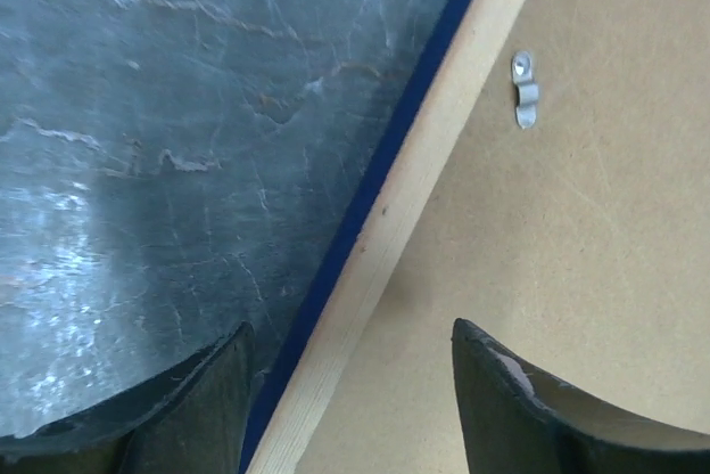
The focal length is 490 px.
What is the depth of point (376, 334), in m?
0.161
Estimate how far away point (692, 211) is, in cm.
19.5
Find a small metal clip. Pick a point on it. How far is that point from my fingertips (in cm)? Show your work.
Where the fingertips would meet: at (351, 333), depth ≈ 14.9 cm
Small metal clip: at (522, 64), depth ≈ 15.6 cm
Forward = object depth - fingertip depth = 15.6 - 14.9 = 0.7 cm
Right of the fingertips ≈ 5.4 cm
Down from the fingertips ≈ -8.5 cm
Total distance = √(forward² + right² + down²) = √(0.7² + 5.4² + (-8.5)²) = 10.1 cm
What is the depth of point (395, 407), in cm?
17.1
